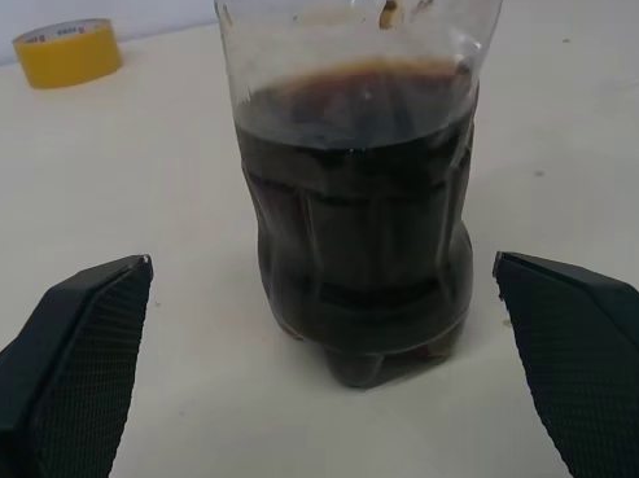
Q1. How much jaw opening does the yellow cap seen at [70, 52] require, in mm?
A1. Around 85 mm across.

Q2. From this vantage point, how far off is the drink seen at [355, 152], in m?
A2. I'd say 0.110 m.

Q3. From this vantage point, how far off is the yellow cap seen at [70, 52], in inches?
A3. Roughly 18.1 in from the viewpoint.

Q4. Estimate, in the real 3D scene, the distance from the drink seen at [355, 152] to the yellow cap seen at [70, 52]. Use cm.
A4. They're about 43.0 cm apart.

